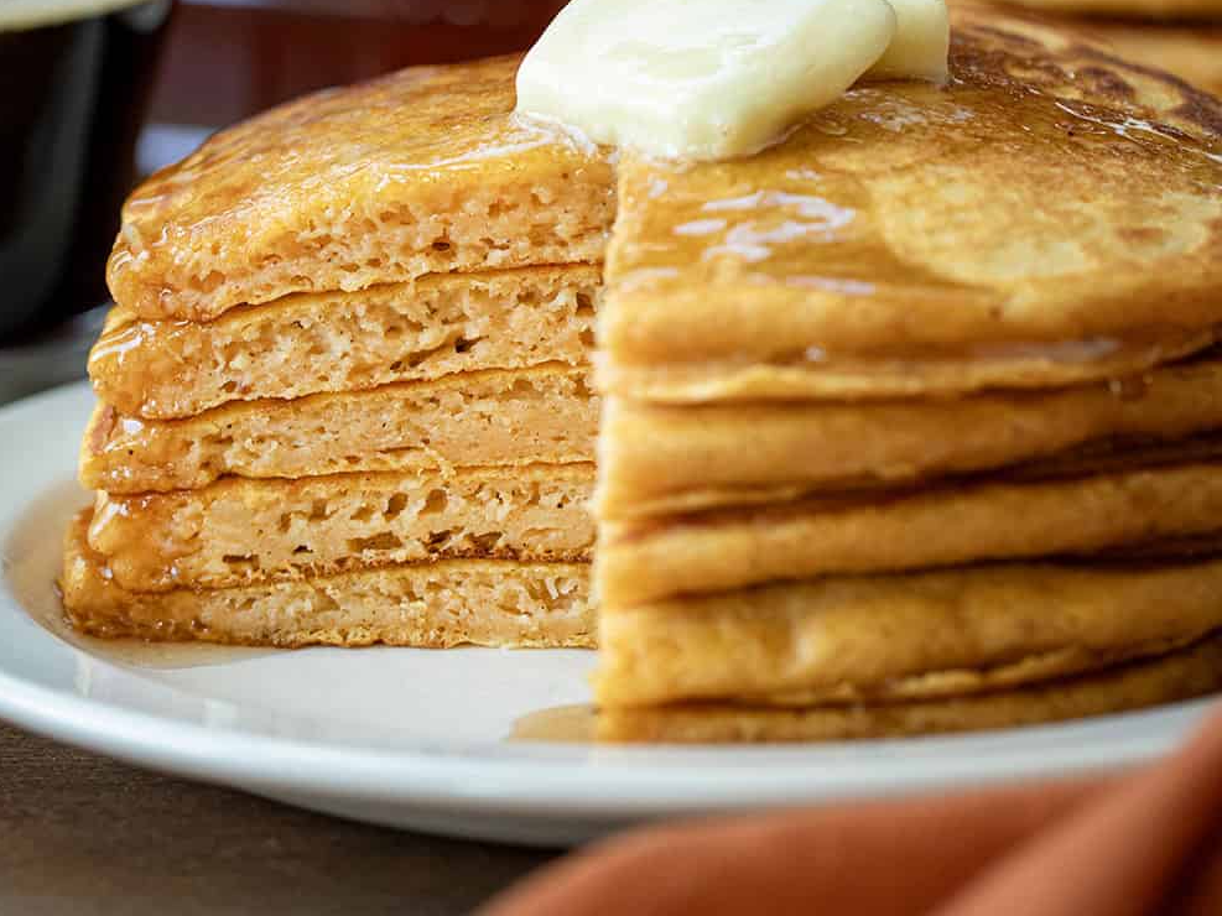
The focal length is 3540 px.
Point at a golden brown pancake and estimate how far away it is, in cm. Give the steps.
Pixel: (343, 605)
Edges: (62, 597), (588, 605)
Size in pixels = √((588 − 62)² + (605 − 597)²) = 526 px
True size ≈ 5.5 cm
Depth = focal length × true size ÷ size in pixels = 3540 × 5.5 ÷ 526 = 37.0 cm
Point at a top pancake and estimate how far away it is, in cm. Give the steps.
Pixel: (362, 196)
Edges: (117, 245), (603, 156)
Size in pixels = √((603 − 117)² + (245 − 156)²) = 494 px
True size ≈ 5.1 cm
Depth = focal length × true size ÷ size in pixels = 3540 × 5.1 ÷ 494 = 36.5 cm
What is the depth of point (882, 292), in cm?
31.4
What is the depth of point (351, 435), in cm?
37.1
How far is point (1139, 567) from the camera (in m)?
0.323
